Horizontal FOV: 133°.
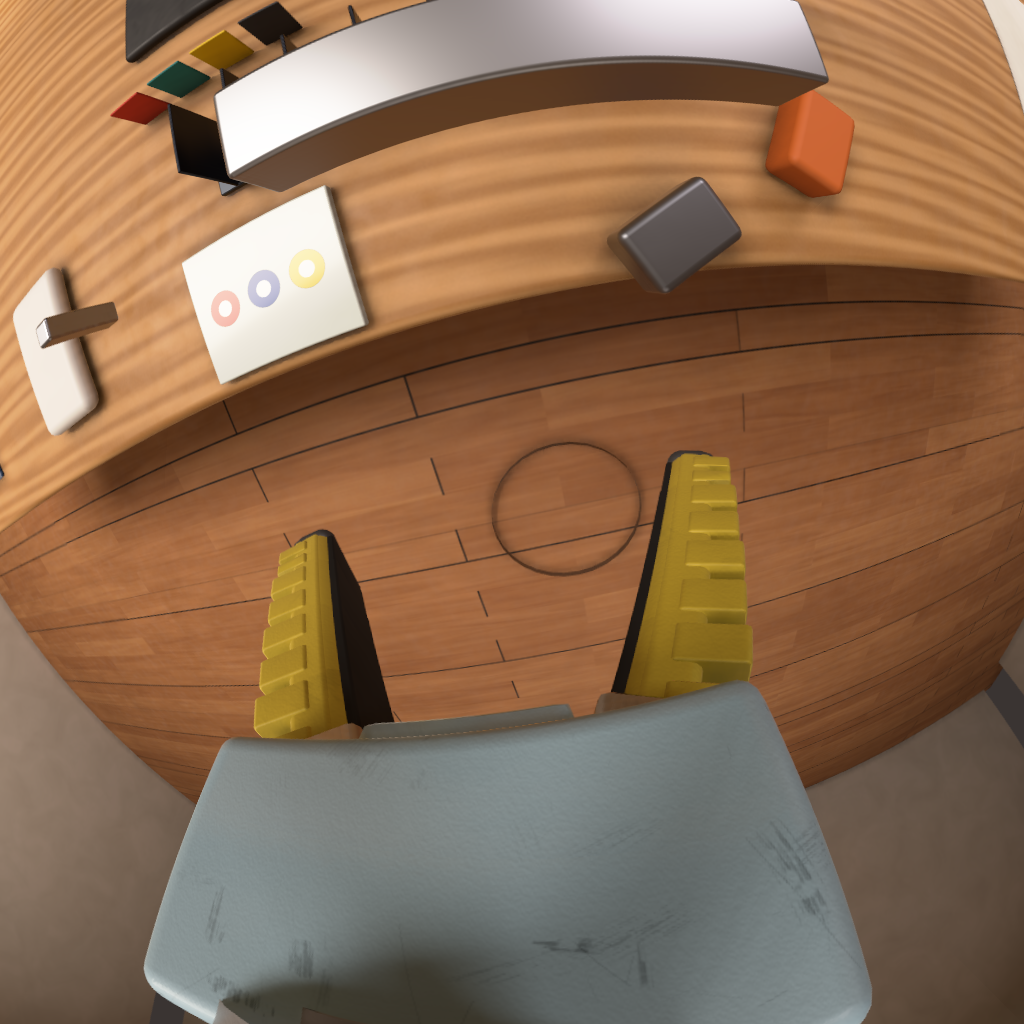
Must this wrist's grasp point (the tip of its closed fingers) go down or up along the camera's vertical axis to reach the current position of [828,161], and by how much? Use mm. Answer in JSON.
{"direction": "up", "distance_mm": 291}

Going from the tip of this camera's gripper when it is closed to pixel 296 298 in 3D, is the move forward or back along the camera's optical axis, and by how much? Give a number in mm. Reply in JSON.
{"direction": "forward", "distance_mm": 170}

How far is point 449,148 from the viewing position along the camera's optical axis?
265mm

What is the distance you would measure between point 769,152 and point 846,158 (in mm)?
71

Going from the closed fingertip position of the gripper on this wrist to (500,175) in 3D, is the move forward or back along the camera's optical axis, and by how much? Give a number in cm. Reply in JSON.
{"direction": "forward", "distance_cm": 13.8}

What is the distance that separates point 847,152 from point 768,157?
75 mm

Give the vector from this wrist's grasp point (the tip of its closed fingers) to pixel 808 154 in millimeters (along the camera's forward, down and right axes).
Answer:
(72, -290, 240)

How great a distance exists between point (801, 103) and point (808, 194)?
0.09 meters

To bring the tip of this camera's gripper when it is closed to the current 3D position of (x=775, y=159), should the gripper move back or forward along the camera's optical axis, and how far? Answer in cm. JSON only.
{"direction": "forward", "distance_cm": 9.8}

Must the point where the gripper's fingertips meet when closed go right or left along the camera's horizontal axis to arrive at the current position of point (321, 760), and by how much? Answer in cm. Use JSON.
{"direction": "left", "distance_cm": 2.1}

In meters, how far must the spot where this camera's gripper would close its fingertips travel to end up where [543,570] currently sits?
1.27

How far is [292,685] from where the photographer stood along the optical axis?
76mm

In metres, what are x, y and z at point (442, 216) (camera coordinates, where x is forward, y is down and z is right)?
(0.294, -0.234, -0.055)

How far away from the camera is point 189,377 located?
1.138ft

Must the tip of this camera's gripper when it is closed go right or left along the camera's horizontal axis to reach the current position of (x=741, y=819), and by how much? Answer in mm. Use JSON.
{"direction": "right", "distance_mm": 26}

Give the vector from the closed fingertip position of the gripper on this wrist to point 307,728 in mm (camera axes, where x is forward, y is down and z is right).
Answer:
(-74, 33, -32)

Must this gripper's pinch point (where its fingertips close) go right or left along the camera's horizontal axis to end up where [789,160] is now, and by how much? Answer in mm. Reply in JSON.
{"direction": "right", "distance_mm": 224}

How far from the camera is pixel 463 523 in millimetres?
1303

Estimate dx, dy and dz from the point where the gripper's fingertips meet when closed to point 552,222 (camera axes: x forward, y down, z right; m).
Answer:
(0.158, -0.235, 0.036)

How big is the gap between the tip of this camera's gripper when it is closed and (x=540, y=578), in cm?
128.6
